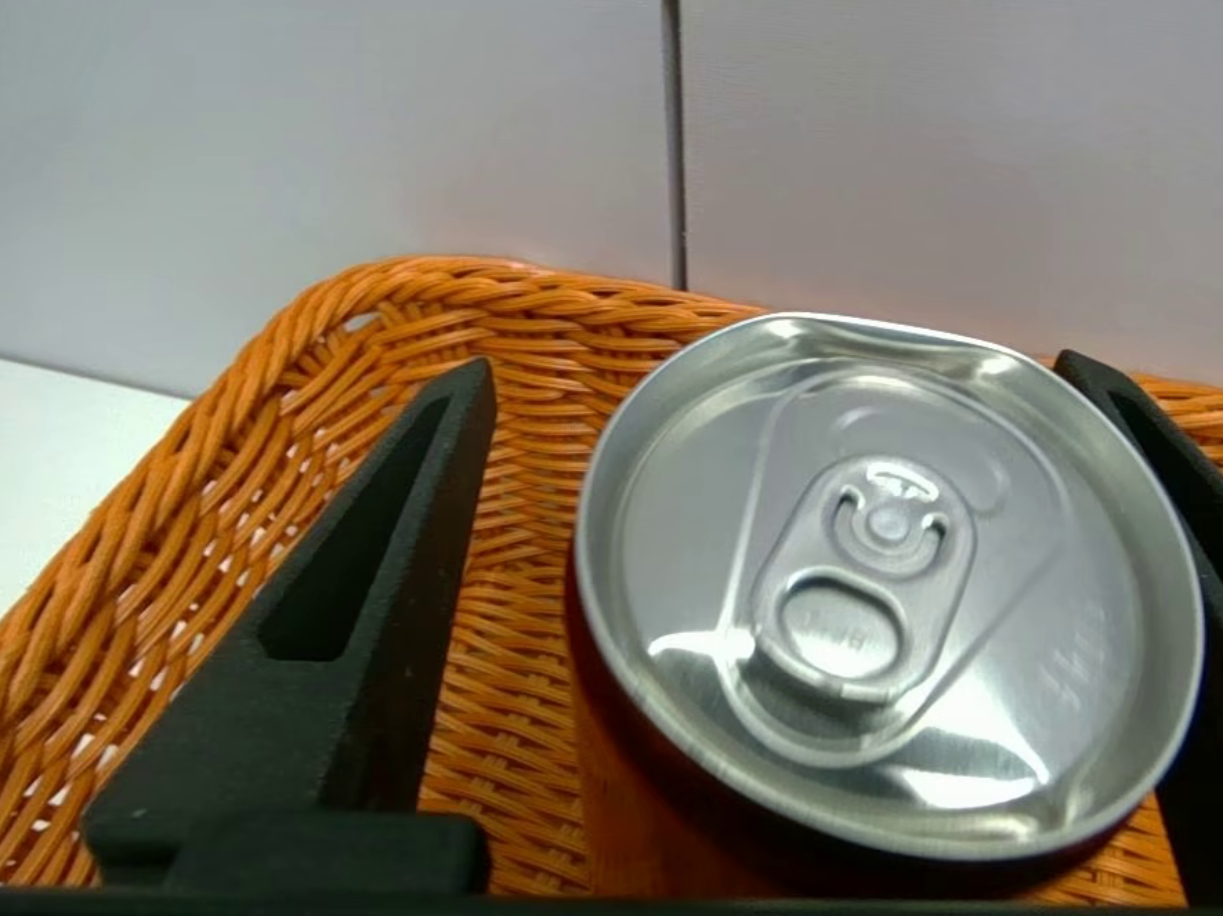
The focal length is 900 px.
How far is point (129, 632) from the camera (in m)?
0.168
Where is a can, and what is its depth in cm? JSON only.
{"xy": [889, 585], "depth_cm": 7.9}
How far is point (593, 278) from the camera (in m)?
0.215
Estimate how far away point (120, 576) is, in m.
0.166
